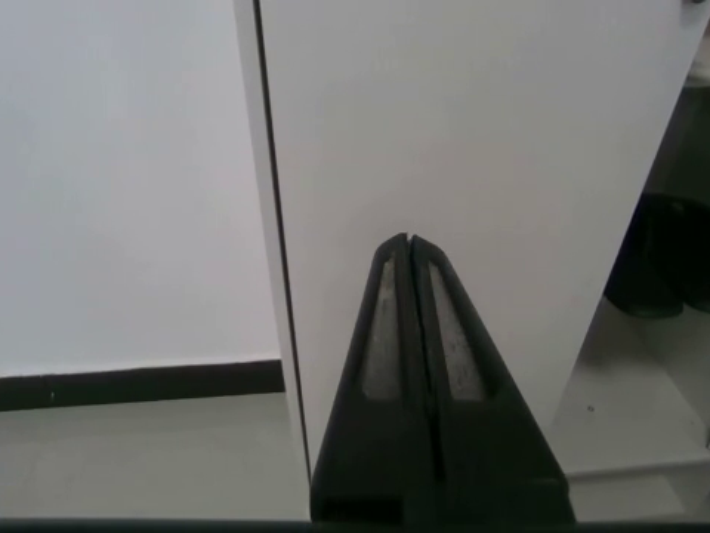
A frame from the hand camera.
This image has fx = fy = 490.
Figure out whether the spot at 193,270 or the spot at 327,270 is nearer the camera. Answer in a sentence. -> Between the spot at 327,270 and the spot at 193,270, the one that comes first in depth is the spot at 327,270.
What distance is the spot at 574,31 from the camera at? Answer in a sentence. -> As far as I can tell, the spot at 574,31 is 25.2 centimeters from the camera.
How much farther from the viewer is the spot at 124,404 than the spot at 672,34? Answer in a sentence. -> The camera's distance to the spot at 124,404 is greater than its distance to the spot at 672,34 by 53.6 centimeters.
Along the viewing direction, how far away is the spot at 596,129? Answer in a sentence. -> From the viewpoint of this photo, the spot at 596,129 is 28.7 centimeters away.
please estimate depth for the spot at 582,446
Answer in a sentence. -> Looking through the camera, the spot at 582,446 is about 58.9 centimeters away.
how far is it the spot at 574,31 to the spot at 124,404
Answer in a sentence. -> A straight line from the spot at 574,31 to the spot at 124,404 would be 80.8 centimeters long.
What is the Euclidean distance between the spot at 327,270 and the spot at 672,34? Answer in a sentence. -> As the crow flies, the spot at 327,270 to the spot at 672,34 is 23.7 centimeters.
